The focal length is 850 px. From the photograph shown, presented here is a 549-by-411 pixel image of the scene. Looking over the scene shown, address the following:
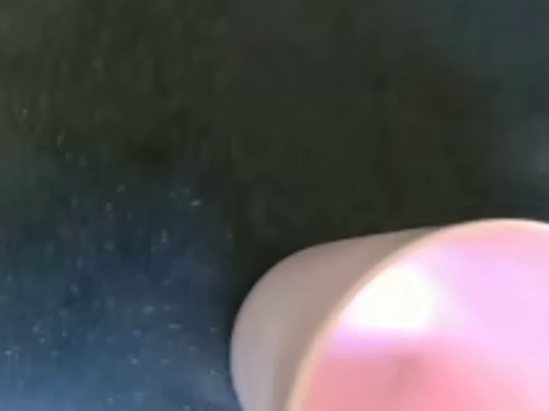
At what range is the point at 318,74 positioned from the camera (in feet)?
0.74

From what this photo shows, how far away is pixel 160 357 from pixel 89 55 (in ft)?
0.25

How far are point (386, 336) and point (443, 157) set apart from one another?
0.172 feet

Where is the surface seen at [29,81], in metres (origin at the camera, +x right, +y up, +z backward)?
(-0.059, 0.030, -0.203)

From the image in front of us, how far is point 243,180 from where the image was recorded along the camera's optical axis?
220mm

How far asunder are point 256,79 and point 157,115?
2.8cm

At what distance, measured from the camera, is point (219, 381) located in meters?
0.22

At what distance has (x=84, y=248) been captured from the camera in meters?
0.21

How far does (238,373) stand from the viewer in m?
0.20

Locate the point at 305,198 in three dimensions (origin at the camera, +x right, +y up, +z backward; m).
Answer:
(0.008, 0.001, -0.225)

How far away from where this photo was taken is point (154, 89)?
212 millimetres

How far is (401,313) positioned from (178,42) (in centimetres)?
9.1

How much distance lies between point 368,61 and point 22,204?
0.320 feet

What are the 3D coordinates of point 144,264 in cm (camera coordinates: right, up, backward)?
(-3.3, -1.5, -21.2)

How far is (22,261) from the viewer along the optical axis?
0.20 meters

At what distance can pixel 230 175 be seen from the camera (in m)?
0.22

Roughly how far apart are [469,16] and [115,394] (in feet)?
0.46

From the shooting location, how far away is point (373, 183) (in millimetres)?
232
